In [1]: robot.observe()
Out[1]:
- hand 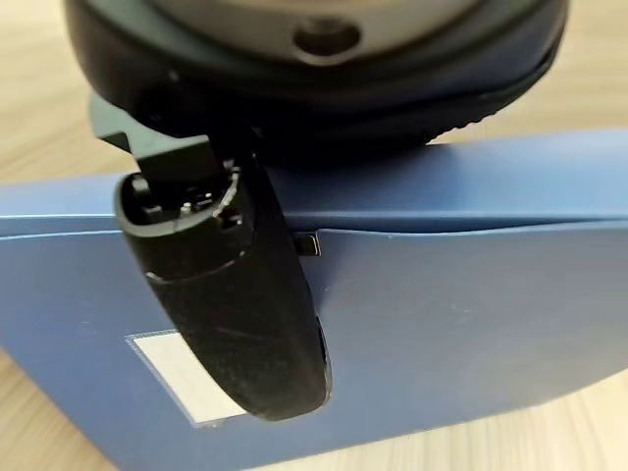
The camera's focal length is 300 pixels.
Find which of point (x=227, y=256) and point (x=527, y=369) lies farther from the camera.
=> point (x=527, y=369)
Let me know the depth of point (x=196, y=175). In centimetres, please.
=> about 6.0 cm
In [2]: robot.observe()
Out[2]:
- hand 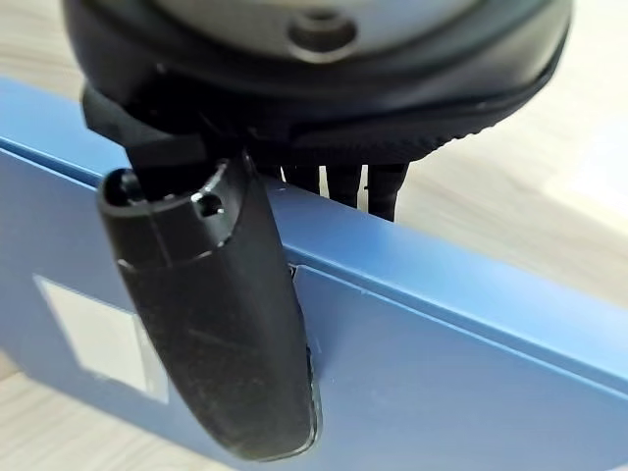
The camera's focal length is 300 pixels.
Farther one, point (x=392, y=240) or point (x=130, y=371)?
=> point (x=130, y=371)
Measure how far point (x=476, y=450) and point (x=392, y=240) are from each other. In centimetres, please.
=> about 7.8 cm
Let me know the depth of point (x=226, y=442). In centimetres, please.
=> about 8.6 cm
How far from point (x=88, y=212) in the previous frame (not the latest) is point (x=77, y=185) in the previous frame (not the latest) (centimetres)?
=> about 1.9 cm
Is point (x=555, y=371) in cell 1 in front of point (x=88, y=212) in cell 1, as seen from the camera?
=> no
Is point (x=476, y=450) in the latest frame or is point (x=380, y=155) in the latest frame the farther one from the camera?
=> point (x=476, y=450) in the latest frame
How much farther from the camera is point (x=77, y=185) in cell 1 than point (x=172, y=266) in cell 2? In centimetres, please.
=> 4.6 cm
